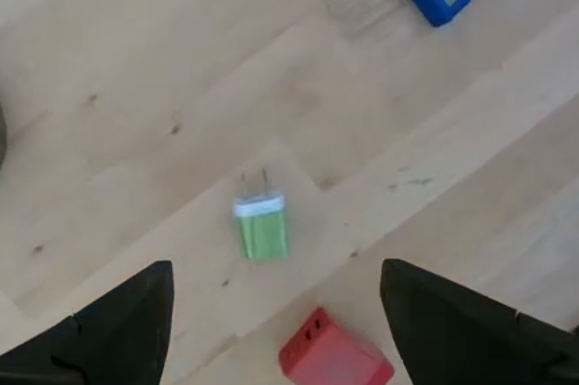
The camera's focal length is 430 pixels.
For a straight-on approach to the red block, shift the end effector 1.9 in to the right and 4.9 in down.
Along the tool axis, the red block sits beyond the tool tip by 4.3 in.
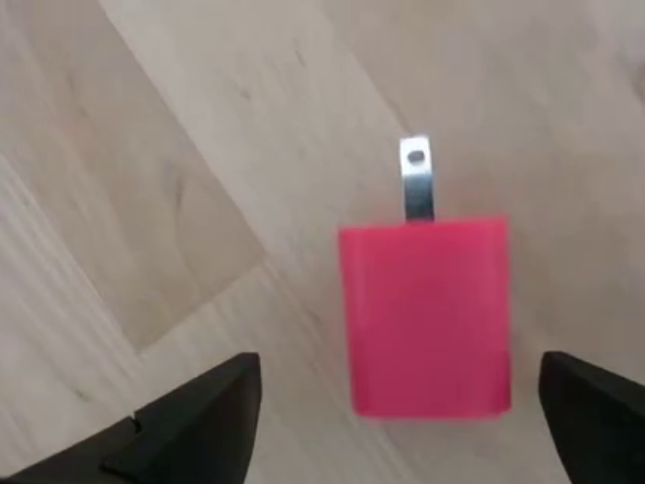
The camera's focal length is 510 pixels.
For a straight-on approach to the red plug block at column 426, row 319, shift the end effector 0.1 in to the right and 0.7 in up.
